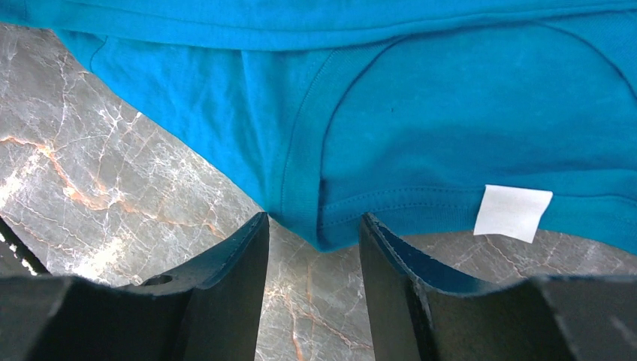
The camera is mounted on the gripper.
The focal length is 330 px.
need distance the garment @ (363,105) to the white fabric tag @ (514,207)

Best guess: 7.7 cm.

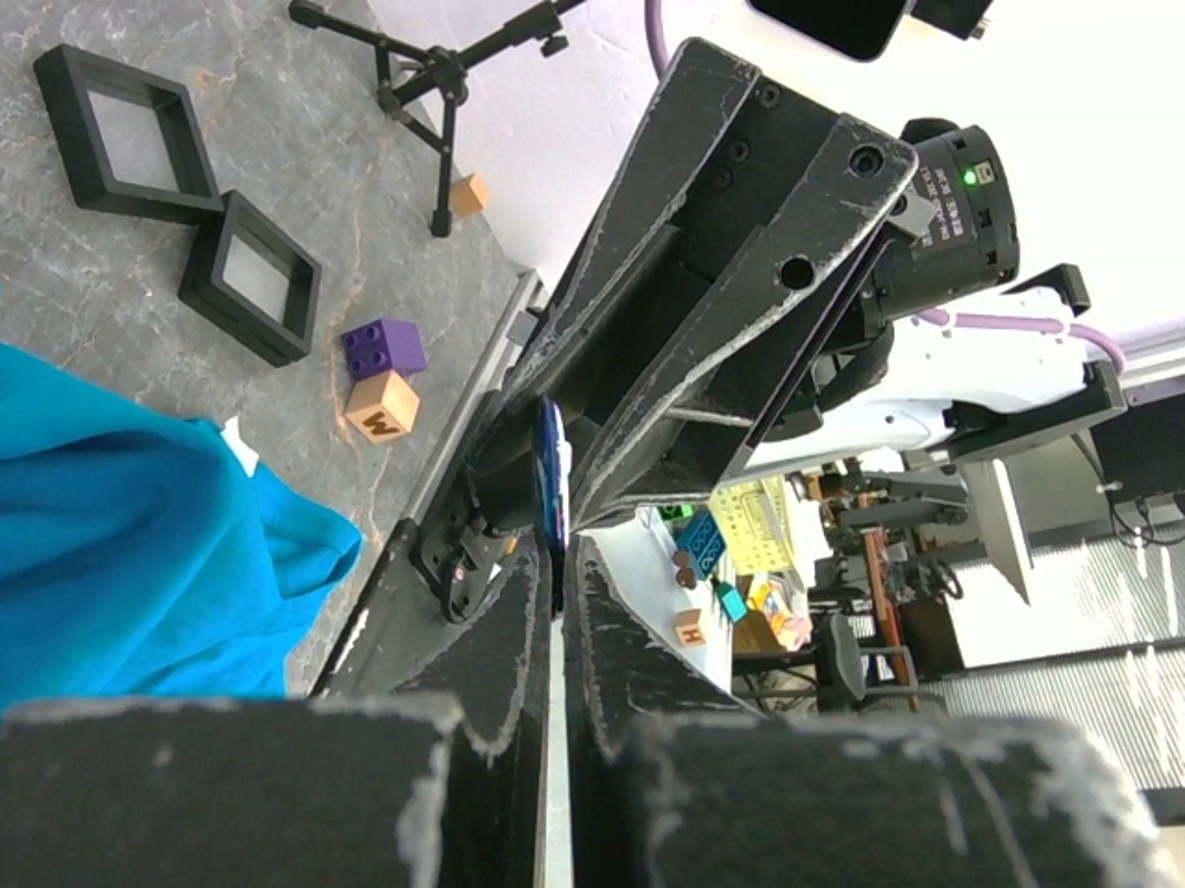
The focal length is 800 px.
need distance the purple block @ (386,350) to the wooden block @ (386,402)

Best guess: 3.5 cm.

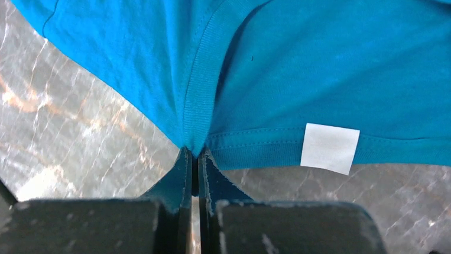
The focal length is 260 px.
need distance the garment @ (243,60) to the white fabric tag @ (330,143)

Best guess: 6.5 cm.

